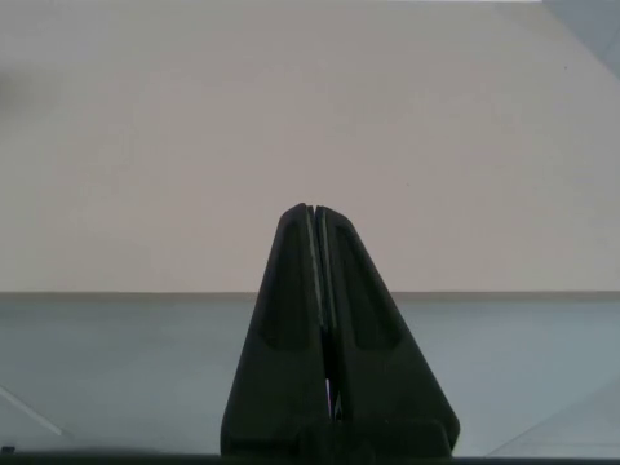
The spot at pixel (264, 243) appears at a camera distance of 0.399 m.
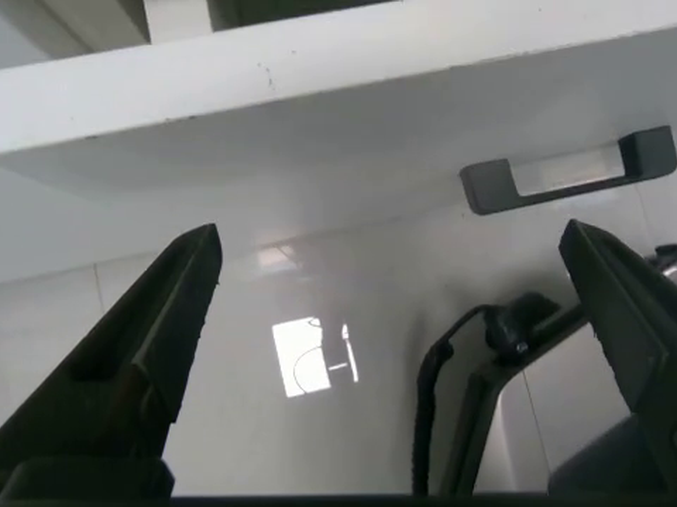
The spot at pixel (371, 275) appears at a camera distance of 0.642 m.
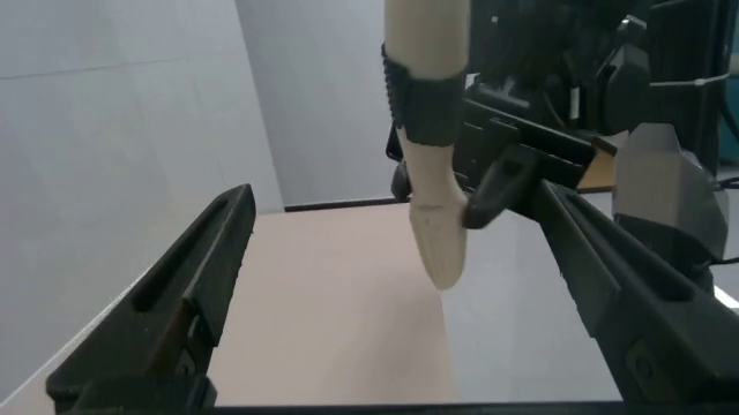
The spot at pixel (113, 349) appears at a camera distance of 0.069 m.
